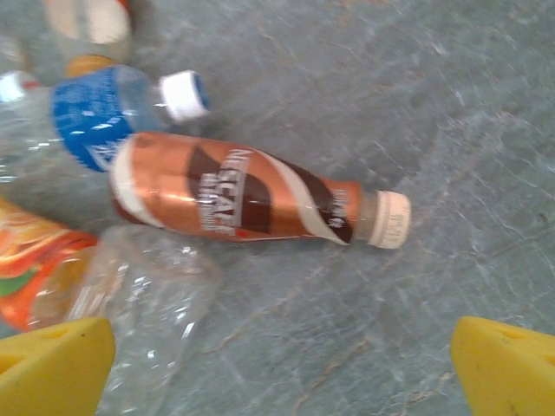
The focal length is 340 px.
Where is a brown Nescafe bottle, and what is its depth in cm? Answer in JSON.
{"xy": [184, 184], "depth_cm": 17.7}
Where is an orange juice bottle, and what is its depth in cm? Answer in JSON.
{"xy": [45, 256], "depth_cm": 18.4}
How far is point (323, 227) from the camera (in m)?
0.18
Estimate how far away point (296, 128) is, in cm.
24.1
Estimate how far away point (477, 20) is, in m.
0.24
